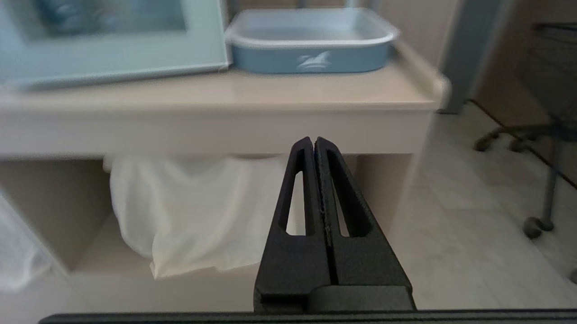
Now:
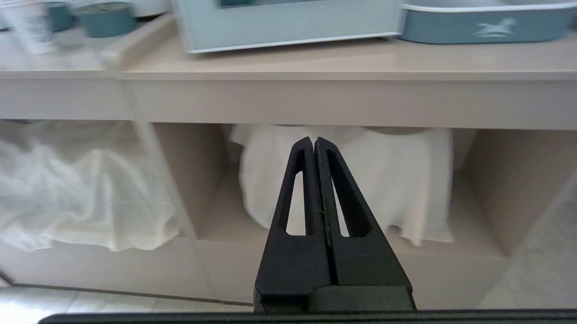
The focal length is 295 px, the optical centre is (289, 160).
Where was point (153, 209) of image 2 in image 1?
[20, 244]
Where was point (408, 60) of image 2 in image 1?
[227, 91]
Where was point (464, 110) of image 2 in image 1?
[284, 138]
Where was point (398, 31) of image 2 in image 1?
[231, 62]
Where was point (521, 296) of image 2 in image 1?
[421, 305]
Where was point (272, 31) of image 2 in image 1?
[93, 63]
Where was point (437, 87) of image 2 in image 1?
[250, 118]
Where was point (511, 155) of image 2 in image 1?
[378, 174]
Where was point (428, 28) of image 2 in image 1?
[257, 59]
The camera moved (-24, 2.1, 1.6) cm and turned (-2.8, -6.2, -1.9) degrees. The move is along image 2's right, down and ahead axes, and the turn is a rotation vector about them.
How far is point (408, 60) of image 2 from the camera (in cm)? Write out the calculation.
Match in image 1: (227, 91)
Lens distortion: small
With the camera's turn undone = (227, 91) rotated by (2.8, 6.2, 1.9) degrees = (262, 75)
Parallax in x = 262 - 408 = -146 px
Pixels from centre = 262 - 289 = -27 px
Depth = (focal length * move right - pixels from centre * move ahead) / parallax = (295 * (-24) - (-27) * 1.6) / (-146) = (-7080 - (-43.2)) / (-146) = -7036.8 / (-146) = 48.2 cm
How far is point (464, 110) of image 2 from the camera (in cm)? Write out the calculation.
Match in image 1: (284, 138)
Lens distortion: small
With the camera's turn undone = (284, 138) rotated by (2.8, 6.2, 1.9) degrees = (317, 124)
Parallax in x = 317 - 464 = -147 px
Pixels from centre = 317 - 289 = 28 px
Depth = (focal length * move right - pixels from centre * move ahead) / parallax = (295 * (-24) - 28 * 1.6) / (-147) = (-7080 - 44.8) / (-147) = -7124.8 / (-147) = 48.5 cm
